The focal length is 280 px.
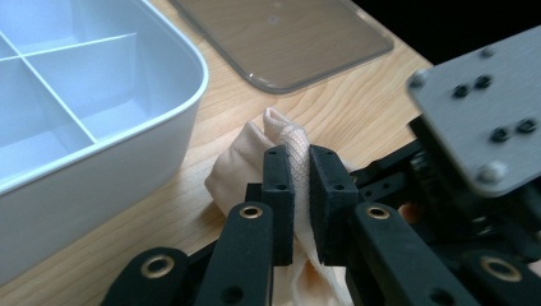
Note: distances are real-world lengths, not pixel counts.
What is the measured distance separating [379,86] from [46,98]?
0.337 m

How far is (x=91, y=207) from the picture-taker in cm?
12.5

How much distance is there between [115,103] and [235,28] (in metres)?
0.172

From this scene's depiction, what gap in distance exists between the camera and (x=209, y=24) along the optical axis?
0.975 feet

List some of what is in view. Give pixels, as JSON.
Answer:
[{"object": "pale cream sock", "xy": [246, 168]}]

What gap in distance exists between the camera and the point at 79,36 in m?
0.214

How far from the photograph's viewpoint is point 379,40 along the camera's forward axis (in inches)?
17.24

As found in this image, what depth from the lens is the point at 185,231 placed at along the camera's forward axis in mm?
167

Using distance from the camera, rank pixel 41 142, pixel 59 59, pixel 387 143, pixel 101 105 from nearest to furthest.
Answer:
1. pixel 59 59
2. pixel 41 142
3. pixel 101 105
4. pixel 387 143

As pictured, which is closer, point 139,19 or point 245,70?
point 139,19

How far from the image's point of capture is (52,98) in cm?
12.8

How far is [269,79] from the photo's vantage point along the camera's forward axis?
0.907 feet

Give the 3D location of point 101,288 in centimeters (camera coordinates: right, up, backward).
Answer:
(-8.4, -6.7, -13.6)

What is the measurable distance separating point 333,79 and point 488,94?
24.1 cm

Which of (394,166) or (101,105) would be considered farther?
(101,105)

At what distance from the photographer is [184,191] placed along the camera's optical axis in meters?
0.181

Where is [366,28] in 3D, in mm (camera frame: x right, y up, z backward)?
(156, 203, -448)

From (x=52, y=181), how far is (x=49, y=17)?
17.5 cm
